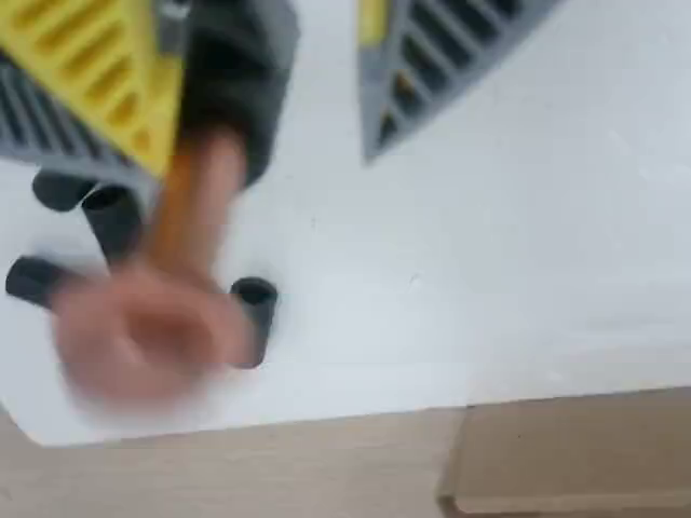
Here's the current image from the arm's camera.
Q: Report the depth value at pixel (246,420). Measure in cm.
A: 28.4 cm
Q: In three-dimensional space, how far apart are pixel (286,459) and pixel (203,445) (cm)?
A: 5.0 cm
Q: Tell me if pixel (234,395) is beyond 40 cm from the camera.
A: no
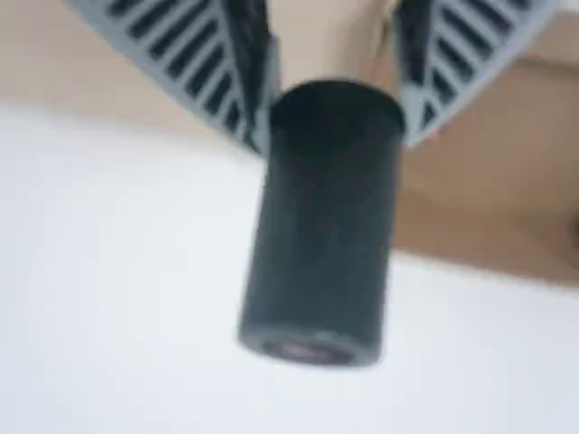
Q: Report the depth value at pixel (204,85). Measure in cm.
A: 10.5 cm
